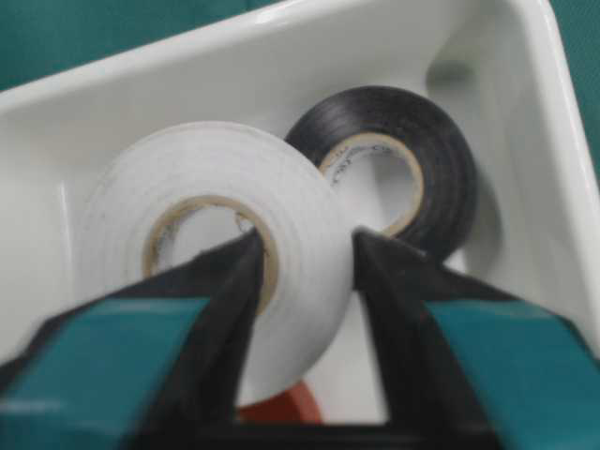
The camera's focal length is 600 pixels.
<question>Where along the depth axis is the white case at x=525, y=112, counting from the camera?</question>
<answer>Around 18.0 centimeters.</answer>
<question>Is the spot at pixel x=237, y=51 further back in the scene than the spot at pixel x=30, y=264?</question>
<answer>No.</answer>
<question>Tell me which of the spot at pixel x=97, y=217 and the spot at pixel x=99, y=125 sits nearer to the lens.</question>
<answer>The spot at pixel x=97, y=217.</answer>
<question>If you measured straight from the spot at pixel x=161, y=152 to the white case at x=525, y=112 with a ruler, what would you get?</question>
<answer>Around 10.8 centimeters.</answer>
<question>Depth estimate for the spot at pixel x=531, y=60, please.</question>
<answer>Around 17.1 centimeters.</answer>
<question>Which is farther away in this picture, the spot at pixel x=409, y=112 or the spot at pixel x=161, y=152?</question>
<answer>The spot at pixel x=409, y=112.</answer>
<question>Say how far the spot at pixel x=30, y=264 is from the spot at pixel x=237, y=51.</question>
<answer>Around 12.6 centimeters.</answer>
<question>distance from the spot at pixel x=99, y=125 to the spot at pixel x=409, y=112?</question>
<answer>Around 12.0 centimeters.</answer>
